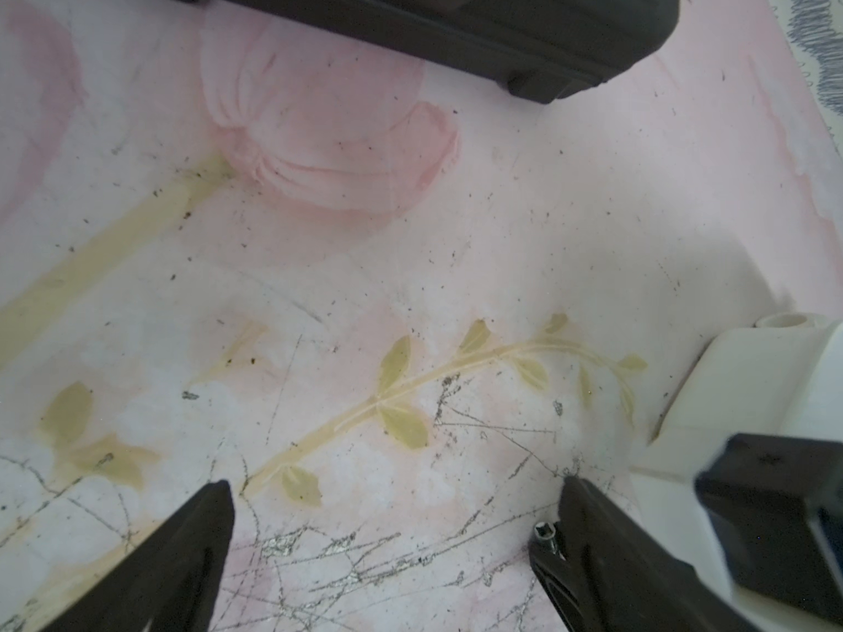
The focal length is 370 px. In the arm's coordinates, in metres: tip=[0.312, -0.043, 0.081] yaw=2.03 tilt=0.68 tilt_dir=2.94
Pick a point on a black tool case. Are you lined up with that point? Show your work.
Black tool case: at (446, 17)
Going straight down, the gripper lands at: (327, 433)
Offset right in the image ~ 0.030 m
Offset up in the image ~ 0.144 m
Image right, in the arm's axes = (cos(yaw), sin(yaw)) = (cos(2.03), sin(2.03)) = (-0.443, 0.896)
Image up, in the arm's axes = (-sin(yaw), cos(yaw)) = (-0.896, -0.443)
Move = offset right * image right + offset up * image up = 0.030 * (-0.443, 0.896) + 0.144 * (-0.896, -0.443) = (-0.142, -0.037) m
Goal = tip + move = (0.312, -0.043) + (-0.142, -0.037) = (0.170, -0.080) m
Distance to move = sqrt((-0.142)**2 + (-0.037)**2) = 0.147 m
Lined up (within 0.02 m)? 0.147 >= 0.02, so no
